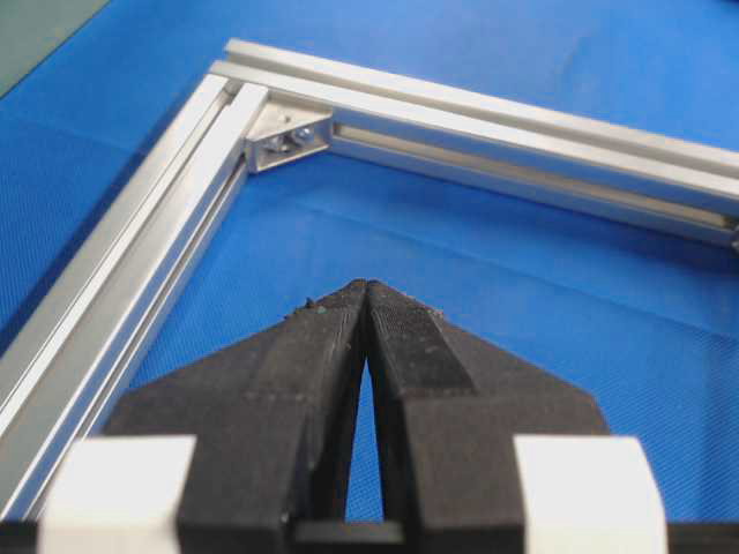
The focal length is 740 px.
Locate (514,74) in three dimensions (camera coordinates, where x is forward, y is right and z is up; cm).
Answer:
(38.7, 8.4, 10.5)

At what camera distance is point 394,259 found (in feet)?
0.975

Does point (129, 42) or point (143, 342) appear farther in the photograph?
point (129, 42)

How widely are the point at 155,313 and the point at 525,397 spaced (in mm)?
206

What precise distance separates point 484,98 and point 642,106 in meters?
0.105

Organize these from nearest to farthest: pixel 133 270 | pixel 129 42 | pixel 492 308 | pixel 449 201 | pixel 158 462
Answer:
pixel 158 462 < pixel 133 270 < pixel 492 308 < pixel 449 201 < pixel 129 42

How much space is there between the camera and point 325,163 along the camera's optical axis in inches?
13.04

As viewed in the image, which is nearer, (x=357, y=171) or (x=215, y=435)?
(x=215, y=435)

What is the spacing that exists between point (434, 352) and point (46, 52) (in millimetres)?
343

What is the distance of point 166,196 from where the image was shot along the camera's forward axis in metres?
0.280

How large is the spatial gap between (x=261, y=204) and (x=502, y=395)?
0.246 m

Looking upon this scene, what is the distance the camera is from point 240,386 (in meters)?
0.081

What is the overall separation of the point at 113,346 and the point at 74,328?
0.015m

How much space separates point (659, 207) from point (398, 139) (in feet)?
0.380

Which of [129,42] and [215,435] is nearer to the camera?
[215,435]

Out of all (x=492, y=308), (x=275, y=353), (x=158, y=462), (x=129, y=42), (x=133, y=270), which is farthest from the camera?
(x=129, y=42)

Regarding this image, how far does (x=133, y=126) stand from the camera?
0.338 meters

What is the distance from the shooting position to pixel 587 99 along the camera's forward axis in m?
0.378

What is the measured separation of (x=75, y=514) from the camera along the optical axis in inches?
2.39

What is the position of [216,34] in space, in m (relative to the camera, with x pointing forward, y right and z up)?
(0.392, -0.075, 0.127)

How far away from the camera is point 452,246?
304 mm

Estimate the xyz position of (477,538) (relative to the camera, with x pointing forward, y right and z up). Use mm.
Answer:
(60, 10, -22)

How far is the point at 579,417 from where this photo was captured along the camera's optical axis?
0.071 metres
